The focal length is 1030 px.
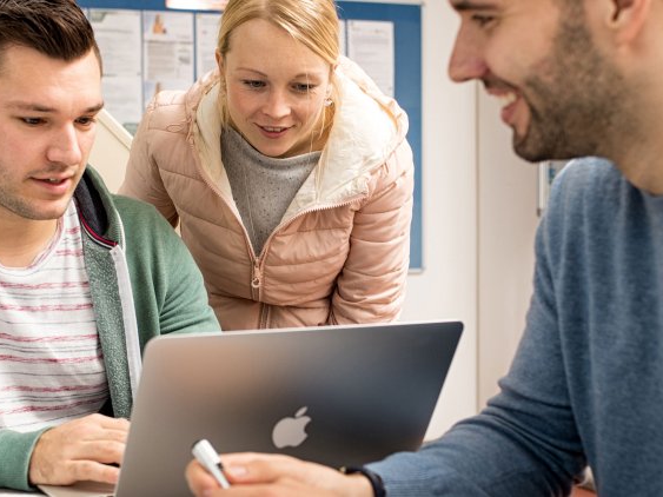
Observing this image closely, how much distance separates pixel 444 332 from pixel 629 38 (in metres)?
0.40

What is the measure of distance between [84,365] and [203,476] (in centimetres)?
60

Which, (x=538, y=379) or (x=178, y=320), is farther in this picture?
(x=178, y=320)

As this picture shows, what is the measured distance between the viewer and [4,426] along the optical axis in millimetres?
1428

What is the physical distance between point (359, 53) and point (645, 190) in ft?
9.96

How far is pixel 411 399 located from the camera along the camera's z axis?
3.89ft

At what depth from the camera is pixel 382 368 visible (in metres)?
1.12

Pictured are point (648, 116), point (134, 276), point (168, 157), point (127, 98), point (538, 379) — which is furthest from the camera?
point (127, 98)

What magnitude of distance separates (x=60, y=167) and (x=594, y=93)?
0.83 meters

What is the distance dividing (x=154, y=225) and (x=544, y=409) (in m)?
0.74

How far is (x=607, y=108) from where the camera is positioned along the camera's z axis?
906mm

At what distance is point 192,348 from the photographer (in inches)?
38.8

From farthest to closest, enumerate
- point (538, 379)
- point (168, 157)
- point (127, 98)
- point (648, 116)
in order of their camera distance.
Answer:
point (127, 98) > point (168, 157) > point (538, 379) > point (648, 116)

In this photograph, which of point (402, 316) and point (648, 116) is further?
point (402, 316)

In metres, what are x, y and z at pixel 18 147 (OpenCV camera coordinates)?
(-0.45, -0.14, 1.46)

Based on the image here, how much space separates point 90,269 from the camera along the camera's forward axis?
1.53 m

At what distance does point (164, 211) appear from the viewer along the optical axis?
2038 millimetres

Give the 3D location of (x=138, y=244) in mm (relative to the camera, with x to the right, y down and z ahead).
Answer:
(-298, -6, 1583)

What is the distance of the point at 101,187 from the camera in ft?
5.28

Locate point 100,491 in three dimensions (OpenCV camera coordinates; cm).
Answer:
(-27, 28, 119)

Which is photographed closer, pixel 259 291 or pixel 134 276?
pixel 134 276

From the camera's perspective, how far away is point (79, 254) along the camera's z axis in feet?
5.12

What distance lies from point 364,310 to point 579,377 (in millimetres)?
976
